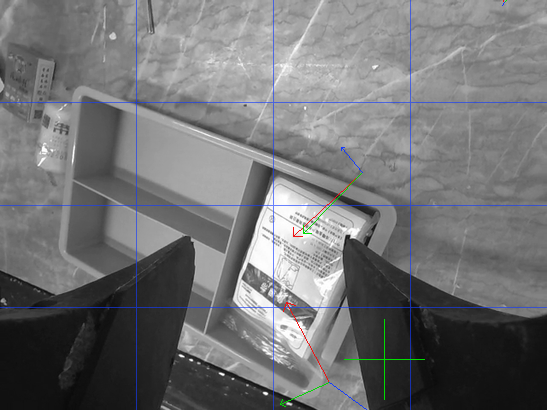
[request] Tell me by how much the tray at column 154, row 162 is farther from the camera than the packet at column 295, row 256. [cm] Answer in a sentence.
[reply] The tray at column 154, row 162 sits deeper in the scene than the packet at column 295, row 256, by 6.5 cm.
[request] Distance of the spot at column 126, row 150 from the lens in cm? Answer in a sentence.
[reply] The distance between the lens and the spot at column 126, row 150 is 27.6 cm.
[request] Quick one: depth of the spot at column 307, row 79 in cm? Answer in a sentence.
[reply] The distance between the camera and the spot at column 307, row 79 comes out to 21.2 cm.
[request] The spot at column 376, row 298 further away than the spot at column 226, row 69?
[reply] no
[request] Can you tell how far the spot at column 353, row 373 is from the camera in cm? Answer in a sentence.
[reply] In this image, the depth of the spot at column 353, row 373 is roughly 24.2 cm.
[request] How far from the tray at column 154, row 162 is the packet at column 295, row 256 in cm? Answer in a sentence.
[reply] The Euclidean distance from the packet at column 295, row 256 to the tray at column 154, row 162 measures 14.3 cm.
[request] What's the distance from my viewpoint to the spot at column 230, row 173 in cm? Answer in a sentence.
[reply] Along the camera's viewing axis, the spot at column 230, row 173 is 24.5 cm out.
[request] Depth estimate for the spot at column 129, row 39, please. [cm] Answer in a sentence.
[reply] The camera is separated from the spot at column 129, row 39 by 25.4 cm.
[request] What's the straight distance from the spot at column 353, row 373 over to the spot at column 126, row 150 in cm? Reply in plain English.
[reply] Straight-line distance, the spot at column 353, row 373 to the spot at column 126, row 150: 24.8 cm.
